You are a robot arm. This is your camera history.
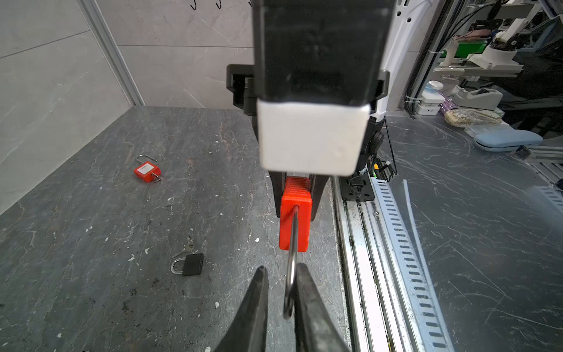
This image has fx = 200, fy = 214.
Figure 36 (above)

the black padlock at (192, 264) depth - 337 mm.
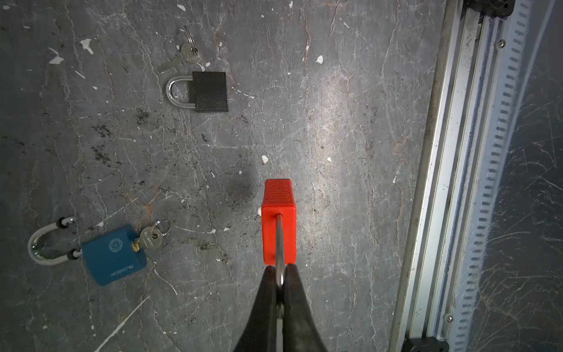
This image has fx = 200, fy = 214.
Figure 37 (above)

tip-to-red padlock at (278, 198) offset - Left 0 mm, up 17 mm and forward 40 mm.
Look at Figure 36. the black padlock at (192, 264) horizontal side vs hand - Left.
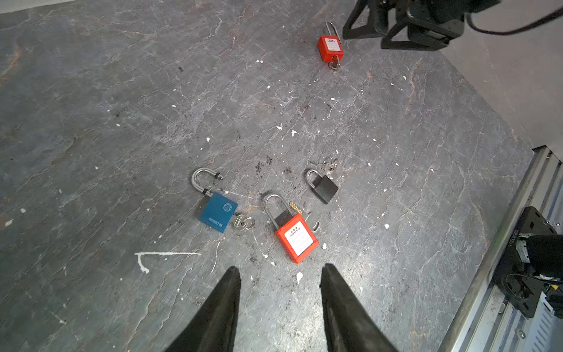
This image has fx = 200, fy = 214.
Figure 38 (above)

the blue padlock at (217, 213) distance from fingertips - 168 mm.
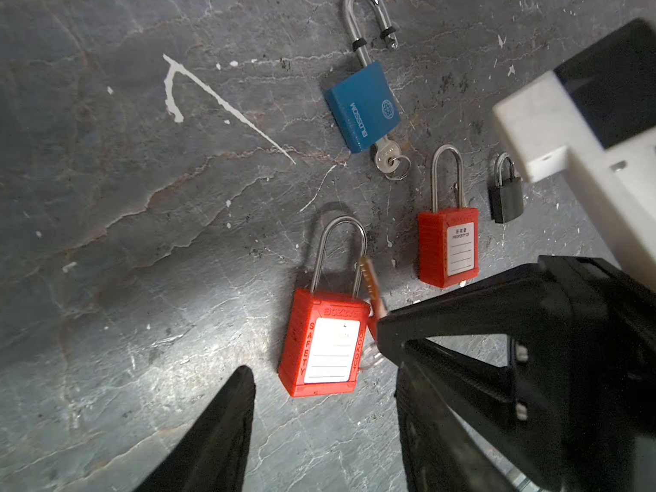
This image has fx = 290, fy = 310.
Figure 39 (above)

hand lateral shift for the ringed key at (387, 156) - Right 39 mm.
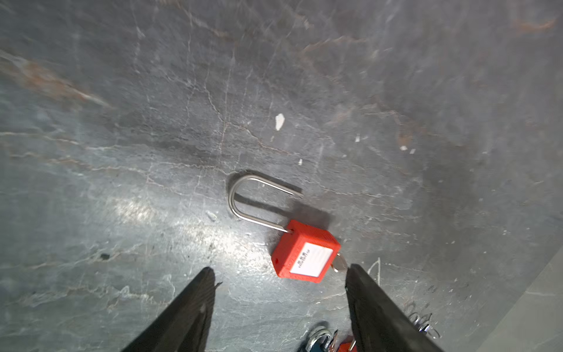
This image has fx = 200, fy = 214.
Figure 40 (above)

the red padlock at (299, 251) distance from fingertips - 62 mm.
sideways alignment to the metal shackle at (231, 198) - Left 33 mm.
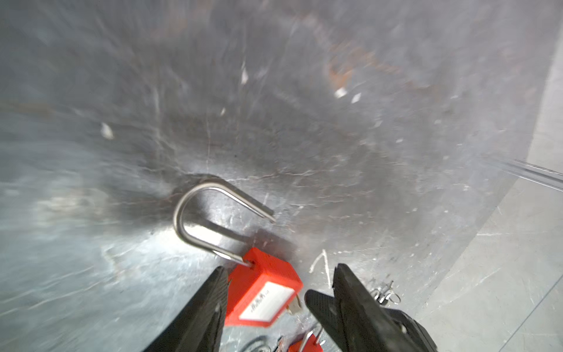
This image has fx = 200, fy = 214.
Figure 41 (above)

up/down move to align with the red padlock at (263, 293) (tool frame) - Down 31 mm.
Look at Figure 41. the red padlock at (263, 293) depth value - 120 mm.
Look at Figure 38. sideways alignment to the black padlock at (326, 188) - Right 70 mm.
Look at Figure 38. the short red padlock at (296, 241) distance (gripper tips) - 162 mm.
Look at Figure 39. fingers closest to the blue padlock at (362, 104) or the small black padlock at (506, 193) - The blue padlock.
